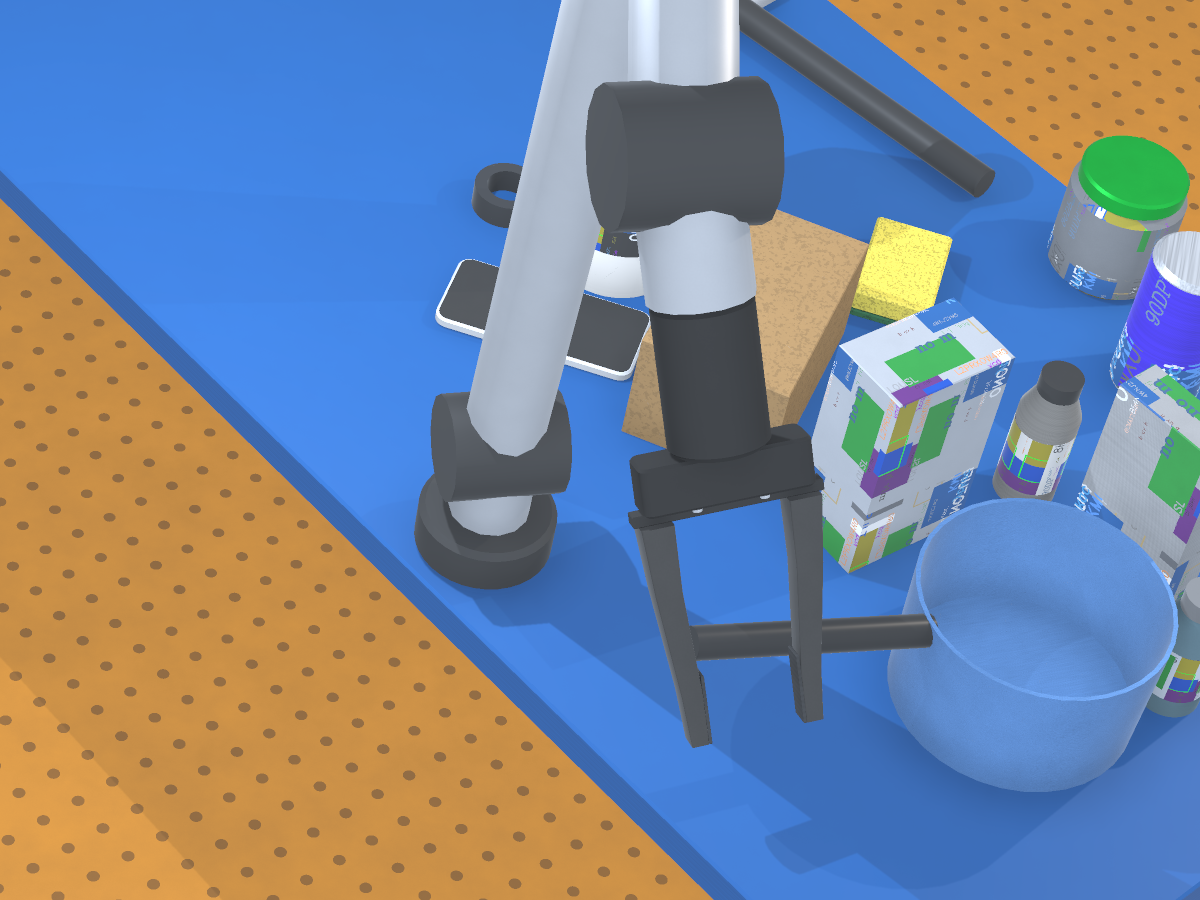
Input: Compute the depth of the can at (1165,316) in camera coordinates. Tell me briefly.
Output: 2.23 meters from the camera.
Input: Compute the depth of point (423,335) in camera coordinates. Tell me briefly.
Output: 2.24 meters from the camera.
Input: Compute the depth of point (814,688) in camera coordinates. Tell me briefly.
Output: 1.58 meters from the camera.
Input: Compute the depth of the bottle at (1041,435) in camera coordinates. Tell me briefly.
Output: 2.16 meters from the camera.
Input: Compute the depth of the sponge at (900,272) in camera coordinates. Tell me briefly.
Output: 2.32 meters from the camera.
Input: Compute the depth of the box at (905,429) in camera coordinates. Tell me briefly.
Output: 2.05 meters from the camera.
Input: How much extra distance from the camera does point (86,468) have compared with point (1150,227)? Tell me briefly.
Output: About 0.60 meters further away.
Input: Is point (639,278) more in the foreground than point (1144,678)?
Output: no
